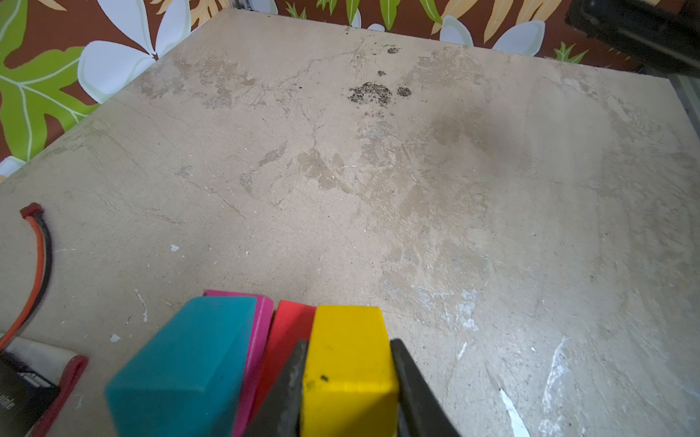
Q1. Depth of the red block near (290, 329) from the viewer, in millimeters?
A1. Looks like 115 millimeters.

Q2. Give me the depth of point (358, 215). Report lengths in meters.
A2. It's roughly 0.231 meters from the lens.

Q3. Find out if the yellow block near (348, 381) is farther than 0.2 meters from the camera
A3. Nope

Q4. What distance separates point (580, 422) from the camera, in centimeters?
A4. About 15.5 centimeters from the camera.

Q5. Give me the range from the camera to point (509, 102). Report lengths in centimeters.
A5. Its depth is about 30.9 centimeters.

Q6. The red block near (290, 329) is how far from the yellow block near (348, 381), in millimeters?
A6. Approximately 49 millimeters.

